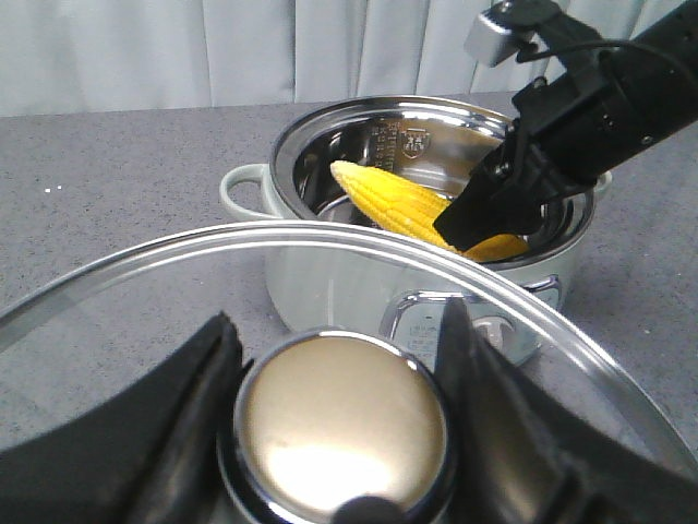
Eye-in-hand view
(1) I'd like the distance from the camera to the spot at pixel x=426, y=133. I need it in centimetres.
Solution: 49.0 centimetres
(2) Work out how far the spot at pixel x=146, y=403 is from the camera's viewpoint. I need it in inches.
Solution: 3.2 inches
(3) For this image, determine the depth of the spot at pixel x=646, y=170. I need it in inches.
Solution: 27.0 inches
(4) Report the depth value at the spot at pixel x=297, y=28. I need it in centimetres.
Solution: 69.9 centimetres
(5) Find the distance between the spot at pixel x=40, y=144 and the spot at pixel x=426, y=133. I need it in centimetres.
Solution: 45.5 centimetres
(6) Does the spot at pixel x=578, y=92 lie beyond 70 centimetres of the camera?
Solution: no
